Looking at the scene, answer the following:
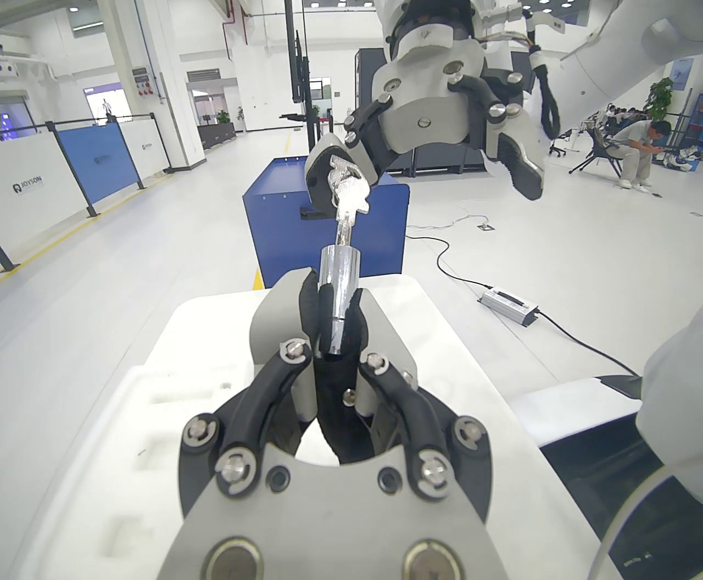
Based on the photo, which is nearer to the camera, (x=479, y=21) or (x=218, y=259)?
(x=479, y=21)

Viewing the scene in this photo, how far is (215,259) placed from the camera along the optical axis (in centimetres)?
215.5

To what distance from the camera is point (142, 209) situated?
11.447 feet

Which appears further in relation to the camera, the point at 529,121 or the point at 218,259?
the point at 218,259

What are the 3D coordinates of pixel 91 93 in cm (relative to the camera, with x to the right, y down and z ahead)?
(-444.1, -366.5, 430.2)

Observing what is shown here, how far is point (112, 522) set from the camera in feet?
0.83

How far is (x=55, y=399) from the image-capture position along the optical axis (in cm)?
112.0

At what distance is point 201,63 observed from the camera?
5437mm

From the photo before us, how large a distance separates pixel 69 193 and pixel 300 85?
3.18 m

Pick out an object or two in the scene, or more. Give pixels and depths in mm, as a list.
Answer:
- chrome lock barrel (340, 279): 117 mm

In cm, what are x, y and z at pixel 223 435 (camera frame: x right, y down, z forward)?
(-3.2, 4.0, 7.3)

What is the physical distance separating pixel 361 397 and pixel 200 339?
1.742 ft

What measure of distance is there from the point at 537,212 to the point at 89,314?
4.03 metres

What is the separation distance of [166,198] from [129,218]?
2.561 ft

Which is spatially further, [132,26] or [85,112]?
[85,112]

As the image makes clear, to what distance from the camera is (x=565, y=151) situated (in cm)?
467.6

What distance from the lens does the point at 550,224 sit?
8.035ft

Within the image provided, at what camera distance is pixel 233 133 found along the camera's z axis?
6740 millimetres
